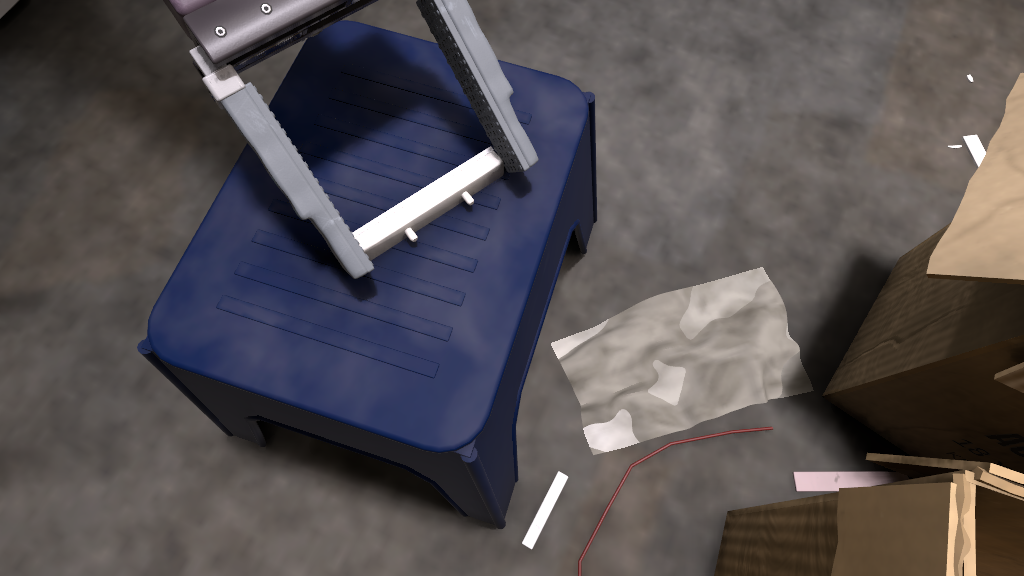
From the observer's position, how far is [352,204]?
0.335 meters

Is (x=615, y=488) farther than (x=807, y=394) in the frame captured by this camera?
No

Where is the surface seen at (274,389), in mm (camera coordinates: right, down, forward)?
(-117, 50, 297)

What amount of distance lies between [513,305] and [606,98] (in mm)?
370

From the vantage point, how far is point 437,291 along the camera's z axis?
0.317m

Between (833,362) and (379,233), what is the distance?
409 millimetres

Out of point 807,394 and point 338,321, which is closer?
point 338,321

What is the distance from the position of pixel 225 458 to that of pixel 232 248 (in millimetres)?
231

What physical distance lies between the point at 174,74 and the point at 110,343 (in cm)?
28.2

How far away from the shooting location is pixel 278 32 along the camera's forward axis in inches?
9.97

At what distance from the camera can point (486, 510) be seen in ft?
1.359

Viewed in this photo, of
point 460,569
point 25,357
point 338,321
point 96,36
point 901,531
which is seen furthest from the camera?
point 96,36

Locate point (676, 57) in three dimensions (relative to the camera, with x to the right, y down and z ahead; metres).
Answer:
(0.172, -0.241, 0.632)

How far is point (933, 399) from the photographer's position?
1.317 ft

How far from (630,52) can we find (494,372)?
45.9cm

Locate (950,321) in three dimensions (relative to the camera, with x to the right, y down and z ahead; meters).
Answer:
(0.275, 0.021, 0.378)

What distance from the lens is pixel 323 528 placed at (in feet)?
1.505

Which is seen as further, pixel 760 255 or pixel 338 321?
pixel 760 255

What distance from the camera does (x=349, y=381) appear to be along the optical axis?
0.299 meters

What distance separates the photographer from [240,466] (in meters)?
0.474

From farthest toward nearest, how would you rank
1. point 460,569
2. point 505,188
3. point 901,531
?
point 460,569 → point 505,188 → point 901,531

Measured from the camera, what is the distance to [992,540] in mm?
276

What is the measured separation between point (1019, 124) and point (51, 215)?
736 millimetres
